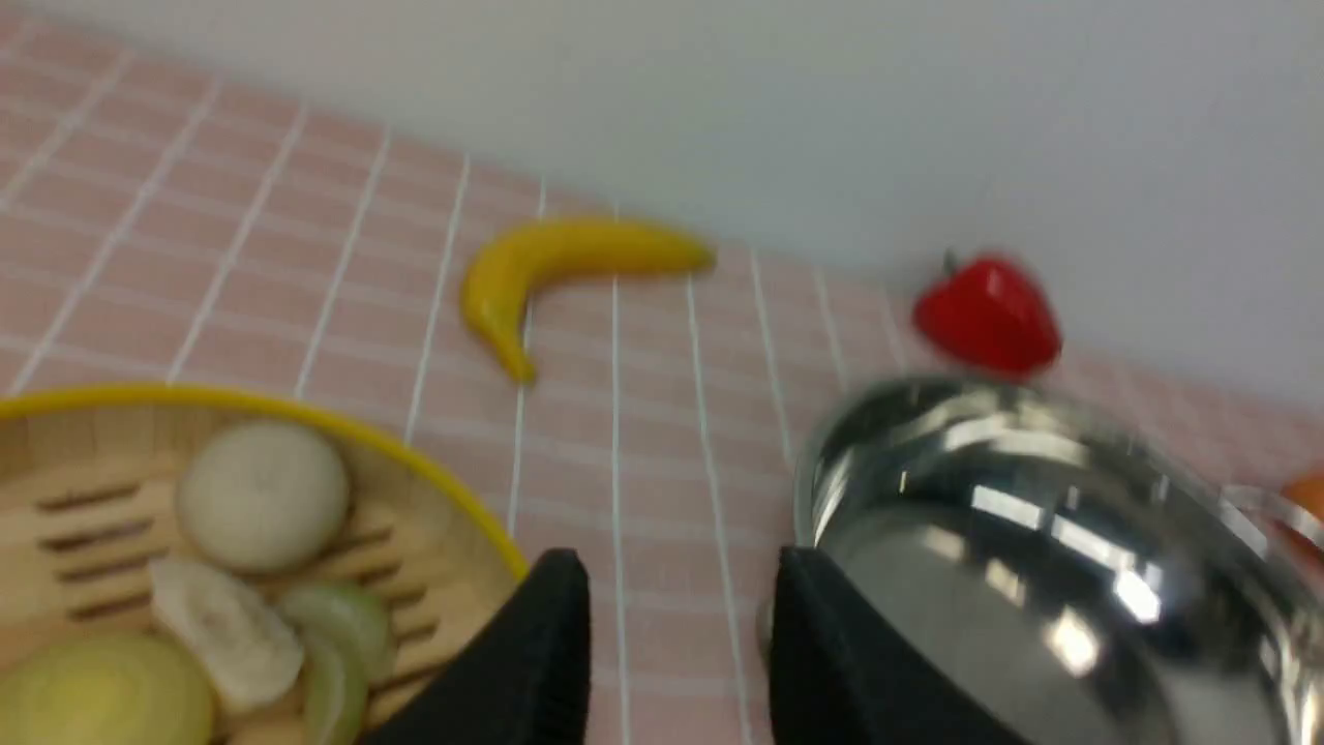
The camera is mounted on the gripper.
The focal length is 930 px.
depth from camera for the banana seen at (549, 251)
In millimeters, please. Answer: The depth is 467 millimeters.
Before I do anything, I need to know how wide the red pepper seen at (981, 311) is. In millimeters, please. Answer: Just about 78 millimeters.
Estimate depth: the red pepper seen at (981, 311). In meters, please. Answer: Depth: 0.553 meters.
